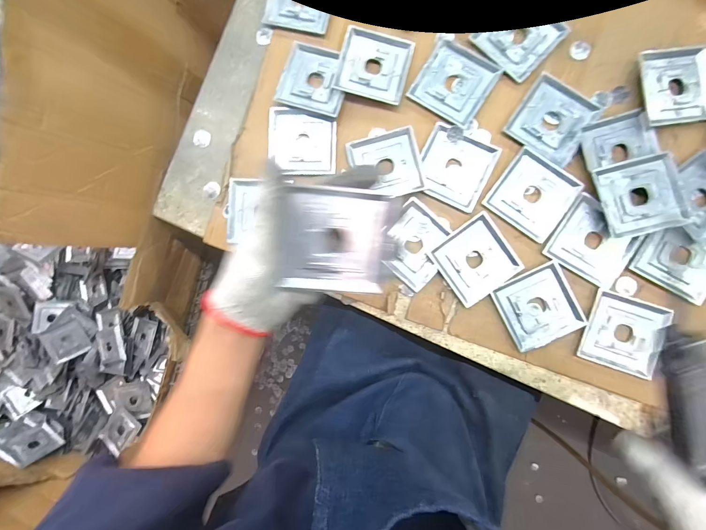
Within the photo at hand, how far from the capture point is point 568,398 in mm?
416

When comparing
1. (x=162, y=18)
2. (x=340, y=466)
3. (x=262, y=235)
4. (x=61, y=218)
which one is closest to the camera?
(x=262, y=235)

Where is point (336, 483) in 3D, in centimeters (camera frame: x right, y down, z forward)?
(-1.3, 17.9, 26.8)

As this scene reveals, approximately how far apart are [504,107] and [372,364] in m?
0.386

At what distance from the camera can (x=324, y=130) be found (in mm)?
448

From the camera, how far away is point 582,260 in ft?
1.359

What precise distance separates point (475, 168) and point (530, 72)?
0.464 feet

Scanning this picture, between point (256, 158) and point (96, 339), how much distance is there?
71.3 centimetres

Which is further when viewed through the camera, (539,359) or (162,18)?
(162,18)

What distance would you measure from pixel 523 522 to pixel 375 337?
107.4cm

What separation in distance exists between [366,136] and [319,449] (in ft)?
1.243

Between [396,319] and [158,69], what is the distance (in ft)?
1.771

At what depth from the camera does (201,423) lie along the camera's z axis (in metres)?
0.309

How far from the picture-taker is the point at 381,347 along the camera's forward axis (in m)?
0.505

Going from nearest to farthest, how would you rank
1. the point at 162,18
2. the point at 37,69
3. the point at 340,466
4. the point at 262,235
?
the point at 262,235 → the point at 340,466 → the point at 37,69 → the point at 162,18

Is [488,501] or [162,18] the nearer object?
[488,501]

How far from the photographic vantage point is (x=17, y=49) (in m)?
0.365

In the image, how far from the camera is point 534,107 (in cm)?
42.2

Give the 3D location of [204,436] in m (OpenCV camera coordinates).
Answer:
(-0.142, 0.165, 0.314)

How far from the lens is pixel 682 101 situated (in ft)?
1.325

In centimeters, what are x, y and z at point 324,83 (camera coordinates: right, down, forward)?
(-3.8, -24.5, 44.1)

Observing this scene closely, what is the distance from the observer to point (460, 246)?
16.64 inches

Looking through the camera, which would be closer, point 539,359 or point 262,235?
point 262,235
